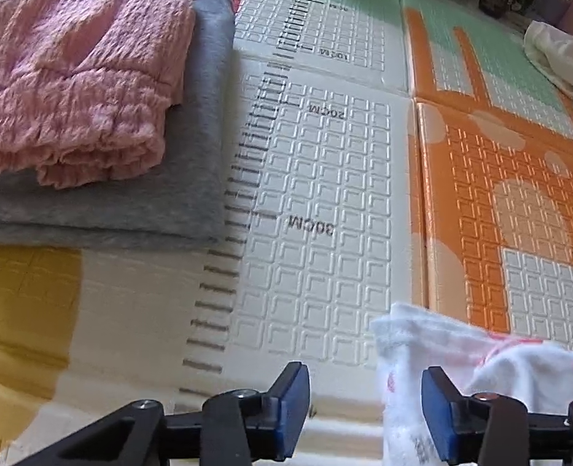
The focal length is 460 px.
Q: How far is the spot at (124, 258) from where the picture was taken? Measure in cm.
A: 24.3
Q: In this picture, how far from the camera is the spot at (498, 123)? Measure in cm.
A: 41.1
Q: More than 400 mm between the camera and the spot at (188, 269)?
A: no
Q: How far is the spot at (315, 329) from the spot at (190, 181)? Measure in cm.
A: 10.3
